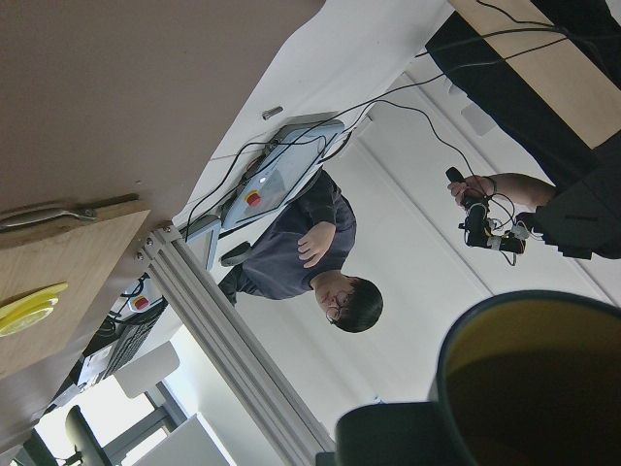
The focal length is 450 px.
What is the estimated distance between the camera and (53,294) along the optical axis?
1.529 feet

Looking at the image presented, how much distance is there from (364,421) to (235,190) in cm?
85.0

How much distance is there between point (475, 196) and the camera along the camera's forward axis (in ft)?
3.702

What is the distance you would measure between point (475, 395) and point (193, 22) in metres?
0.291

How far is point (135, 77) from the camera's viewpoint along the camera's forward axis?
31.9cm

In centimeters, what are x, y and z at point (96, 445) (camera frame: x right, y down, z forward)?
(-46.1, 45.1, 96.8)

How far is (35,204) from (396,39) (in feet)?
2.357

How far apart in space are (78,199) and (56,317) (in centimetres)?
21.6

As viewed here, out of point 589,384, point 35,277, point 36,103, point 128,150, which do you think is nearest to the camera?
point 589,384

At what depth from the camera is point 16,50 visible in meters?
0.241

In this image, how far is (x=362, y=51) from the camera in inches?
31.52

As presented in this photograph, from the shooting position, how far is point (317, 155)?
40.78 inches

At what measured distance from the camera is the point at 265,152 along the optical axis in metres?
0.856

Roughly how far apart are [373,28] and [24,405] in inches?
35.63

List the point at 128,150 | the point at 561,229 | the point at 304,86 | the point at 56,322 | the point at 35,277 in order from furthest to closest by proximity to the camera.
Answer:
the point at 561,229, the point at 304,86, the point at 56,322, the point at 35,277, the point at 128,150

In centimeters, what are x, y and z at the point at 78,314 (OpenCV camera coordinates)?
(-29.7, 10.0, 57.5)

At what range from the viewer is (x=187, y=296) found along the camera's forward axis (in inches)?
21.15

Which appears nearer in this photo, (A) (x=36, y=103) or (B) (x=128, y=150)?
(A) (x=36, y=103)

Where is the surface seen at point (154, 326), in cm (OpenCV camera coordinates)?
(-49.3, 28.7, 142.5)

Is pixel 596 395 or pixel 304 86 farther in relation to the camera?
pixel 304 86

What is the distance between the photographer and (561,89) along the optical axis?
807 mm

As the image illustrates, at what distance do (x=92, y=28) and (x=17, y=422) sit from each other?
35.80 inches

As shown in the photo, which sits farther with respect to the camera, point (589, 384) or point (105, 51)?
point (105, 51)
